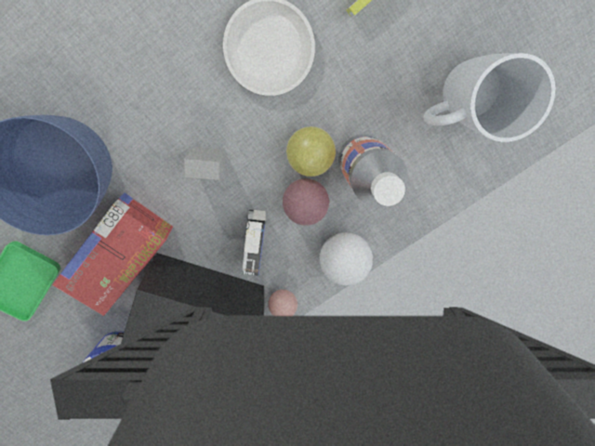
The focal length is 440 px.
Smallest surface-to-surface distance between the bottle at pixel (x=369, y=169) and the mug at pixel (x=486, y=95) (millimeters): 47
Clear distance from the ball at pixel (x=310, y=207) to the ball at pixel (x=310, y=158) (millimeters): 6
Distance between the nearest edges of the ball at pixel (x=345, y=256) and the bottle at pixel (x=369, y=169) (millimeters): 60
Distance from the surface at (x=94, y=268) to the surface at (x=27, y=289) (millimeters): 129
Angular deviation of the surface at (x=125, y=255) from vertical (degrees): 90
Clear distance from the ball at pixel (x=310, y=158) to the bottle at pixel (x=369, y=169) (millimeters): 10
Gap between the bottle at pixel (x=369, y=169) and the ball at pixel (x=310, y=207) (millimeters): 27
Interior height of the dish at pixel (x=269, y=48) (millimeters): 14
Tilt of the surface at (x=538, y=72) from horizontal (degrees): 89
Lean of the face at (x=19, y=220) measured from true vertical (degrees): 4
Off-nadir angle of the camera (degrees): 22
